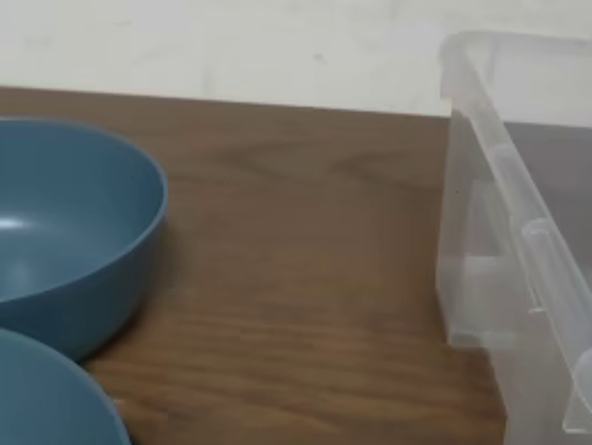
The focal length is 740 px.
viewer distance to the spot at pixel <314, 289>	40.5 cm
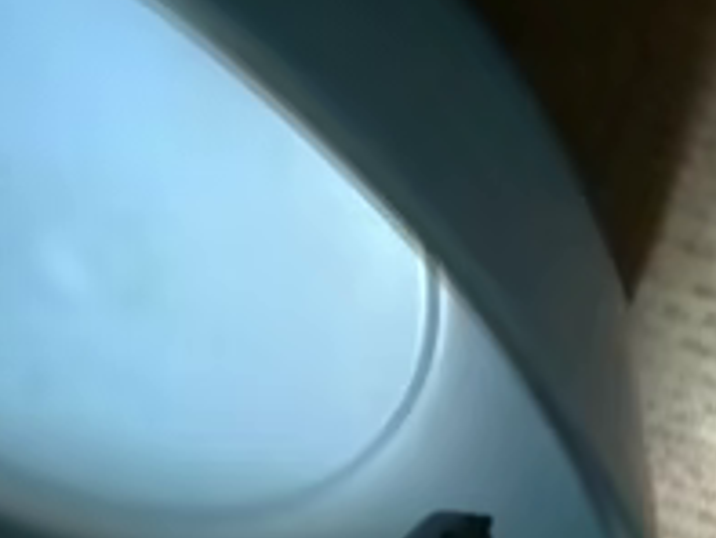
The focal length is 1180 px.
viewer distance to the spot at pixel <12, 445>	19.1 cm
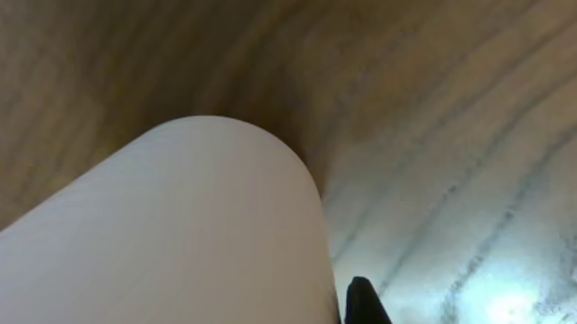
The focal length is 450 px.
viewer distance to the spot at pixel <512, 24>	10.8 cm
